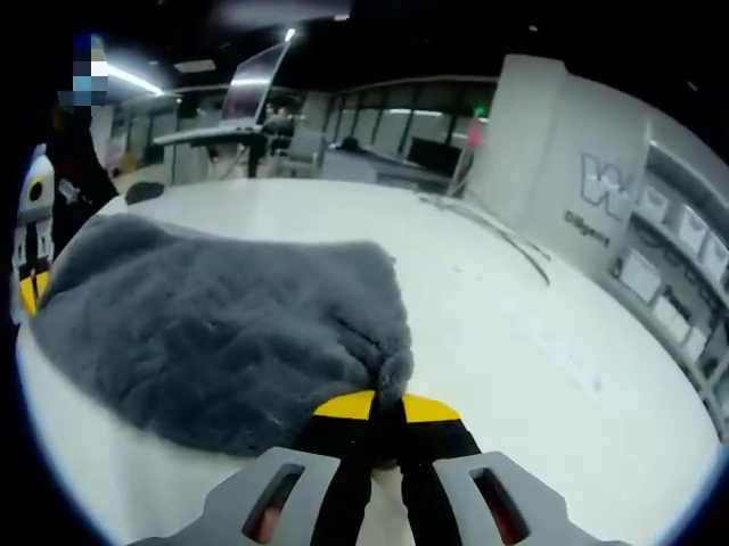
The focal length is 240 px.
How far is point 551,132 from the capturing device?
5.410 feet

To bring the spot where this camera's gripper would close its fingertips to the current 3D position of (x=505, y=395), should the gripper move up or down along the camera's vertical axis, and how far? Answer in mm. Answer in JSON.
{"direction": "down", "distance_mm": 32}

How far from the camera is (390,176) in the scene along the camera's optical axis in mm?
2090

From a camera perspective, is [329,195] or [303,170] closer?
[329,195]

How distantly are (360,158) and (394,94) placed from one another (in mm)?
2769

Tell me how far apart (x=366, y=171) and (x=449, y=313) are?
2.148m

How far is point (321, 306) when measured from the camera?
0.466 feet

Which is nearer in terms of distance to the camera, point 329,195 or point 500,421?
point 500,421

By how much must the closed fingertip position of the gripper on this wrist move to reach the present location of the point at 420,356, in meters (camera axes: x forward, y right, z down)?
(0.043, 0.020, 0.000)

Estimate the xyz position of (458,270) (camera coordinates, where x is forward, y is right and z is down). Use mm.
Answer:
(322, 110, -16)

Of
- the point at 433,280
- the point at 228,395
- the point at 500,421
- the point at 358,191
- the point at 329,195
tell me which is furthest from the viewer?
the point at 358,191

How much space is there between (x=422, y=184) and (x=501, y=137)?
1.187 m

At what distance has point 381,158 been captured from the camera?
228.3 cm

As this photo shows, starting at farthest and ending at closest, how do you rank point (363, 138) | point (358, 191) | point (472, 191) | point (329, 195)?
1. point (363, 138)
2. point (472, 191)
3. point (358, 191)
4. point (329, 195)

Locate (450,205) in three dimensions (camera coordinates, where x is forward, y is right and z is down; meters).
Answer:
(0.783, 0.248, -0.265)

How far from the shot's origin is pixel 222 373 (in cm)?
9.5

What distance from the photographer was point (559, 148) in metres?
1.632

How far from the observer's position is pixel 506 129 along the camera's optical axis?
2.072 metres

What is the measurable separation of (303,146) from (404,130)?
5.858 feet

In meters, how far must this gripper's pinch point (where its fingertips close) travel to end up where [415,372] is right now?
0.033

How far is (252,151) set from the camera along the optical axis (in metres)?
0.585

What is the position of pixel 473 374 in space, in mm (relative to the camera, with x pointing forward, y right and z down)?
(165, 72, 71)

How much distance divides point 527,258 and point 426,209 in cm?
28.8

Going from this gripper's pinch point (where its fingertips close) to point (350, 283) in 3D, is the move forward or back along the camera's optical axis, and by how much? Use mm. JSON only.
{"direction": "forward", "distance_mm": 30}

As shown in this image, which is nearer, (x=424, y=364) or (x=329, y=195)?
(x=424, y=364)

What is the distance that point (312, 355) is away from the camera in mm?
118

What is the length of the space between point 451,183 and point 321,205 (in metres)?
2.534
